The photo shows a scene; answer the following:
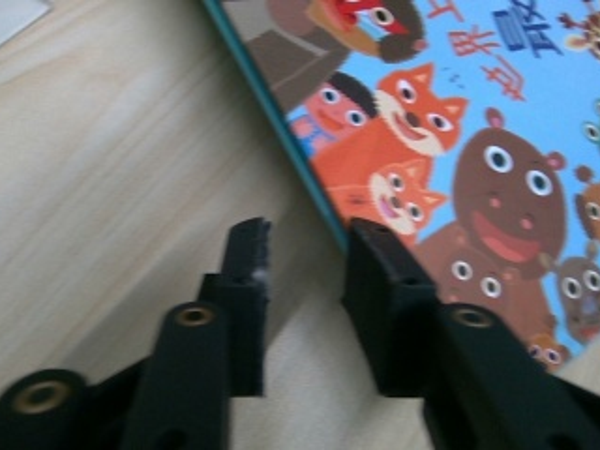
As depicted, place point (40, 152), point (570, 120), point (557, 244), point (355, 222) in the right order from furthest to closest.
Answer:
point (570, 120) > point (557, 244) > point (40, 152) > point (355, 222)

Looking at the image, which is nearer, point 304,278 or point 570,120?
point 304,278

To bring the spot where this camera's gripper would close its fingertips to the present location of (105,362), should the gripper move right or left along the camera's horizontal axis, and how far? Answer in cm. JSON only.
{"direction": "left", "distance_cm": 5.7}

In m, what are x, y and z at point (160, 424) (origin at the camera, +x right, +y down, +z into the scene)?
(-0.017, 0.024, 0.048)

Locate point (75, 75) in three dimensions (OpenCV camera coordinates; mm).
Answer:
(-76, -50, 132)

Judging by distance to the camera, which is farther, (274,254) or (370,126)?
(274,254)

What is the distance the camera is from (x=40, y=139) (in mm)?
122

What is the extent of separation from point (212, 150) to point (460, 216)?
0.276 ft

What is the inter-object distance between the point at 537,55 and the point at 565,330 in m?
0.11

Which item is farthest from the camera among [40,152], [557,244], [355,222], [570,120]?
[570,120]

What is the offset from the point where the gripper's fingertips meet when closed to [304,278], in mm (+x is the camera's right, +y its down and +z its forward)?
(0, 11, 26)

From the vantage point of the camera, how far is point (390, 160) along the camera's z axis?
0.390 ft

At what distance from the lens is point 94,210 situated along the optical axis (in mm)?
122

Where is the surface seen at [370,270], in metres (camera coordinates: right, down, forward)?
(0.015, 0.010, 0.086)

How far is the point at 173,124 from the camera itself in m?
0.14

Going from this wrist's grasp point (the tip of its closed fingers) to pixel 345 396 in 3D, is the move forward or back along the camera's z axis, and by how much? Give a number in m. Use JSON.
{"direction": "forward", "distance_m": 0.020}

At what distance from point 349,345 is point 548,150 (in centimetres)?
10.6

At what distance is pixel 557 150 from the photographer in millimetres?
163

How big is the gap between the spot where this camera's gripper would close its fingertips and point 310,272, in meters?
0.03

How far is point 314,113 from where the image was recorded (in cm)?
11.0

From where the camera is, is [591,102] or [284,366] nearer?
[284,366]

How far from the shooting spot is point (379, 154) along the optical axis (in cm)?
11.7

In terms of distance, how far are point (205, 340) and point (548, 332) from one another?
0.12 metres

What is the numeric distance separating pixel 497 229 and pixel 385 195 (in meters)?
0.05

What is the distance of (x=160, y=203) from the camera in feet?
0.43

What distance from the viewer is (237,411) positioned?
121 millimetres
